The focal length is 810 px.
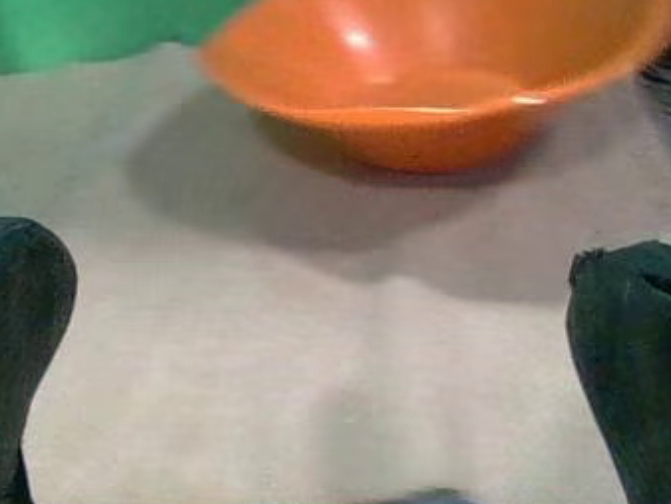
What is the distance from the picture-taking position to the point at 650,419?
8.7cm

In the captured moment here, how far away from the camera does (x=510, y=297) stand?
0.881 ft

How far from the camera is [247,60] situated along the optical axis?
0.356 meters

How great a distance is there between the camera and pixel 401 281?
0.930ft

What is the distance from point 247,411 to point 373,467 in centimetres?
4.5

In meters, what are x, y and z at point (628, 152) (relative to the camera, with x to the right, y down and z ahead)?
(0.113, -0.039, 0.325)

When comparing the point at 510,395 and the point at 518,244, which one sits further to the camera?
the point at 518,244

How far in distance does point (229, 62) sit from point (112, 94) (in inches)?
5.25

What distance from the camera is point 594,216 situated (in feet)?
0.974

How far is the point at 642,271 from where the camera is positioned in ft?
0.290

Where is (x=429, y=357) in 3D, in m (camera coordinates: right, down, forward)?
(0.028, 0.032, 0.254)

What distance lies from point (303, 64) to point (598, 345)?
0.307m

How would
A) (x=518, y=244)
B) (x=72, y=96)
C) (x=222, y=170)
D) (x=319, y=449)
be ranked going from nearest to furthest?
(x=319, y=449) → (x=518, y=244) → (x=222, y=170) → (x=72, y=96)

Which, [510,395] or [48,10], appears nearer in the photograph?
[510,395]

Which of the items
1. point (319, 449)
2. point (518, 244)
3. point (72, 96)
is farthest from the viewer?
point (72, 96)

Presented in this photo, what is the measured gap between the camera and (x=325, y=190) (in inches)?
13.21

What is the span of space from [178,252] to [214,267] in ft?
0.069

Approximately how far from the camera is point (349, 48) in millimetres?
402

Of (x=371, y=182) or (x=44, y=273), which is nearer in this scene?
(x=44, y=273)

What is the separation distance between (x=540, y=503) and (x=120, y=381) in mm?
138

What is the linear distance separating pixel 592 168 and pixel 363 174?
0.293ft

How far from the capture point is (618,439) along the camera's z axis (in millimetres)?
94

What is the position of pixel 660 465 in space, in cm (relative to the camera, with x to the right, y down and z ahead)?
(3.2, 2.1, 8.6)
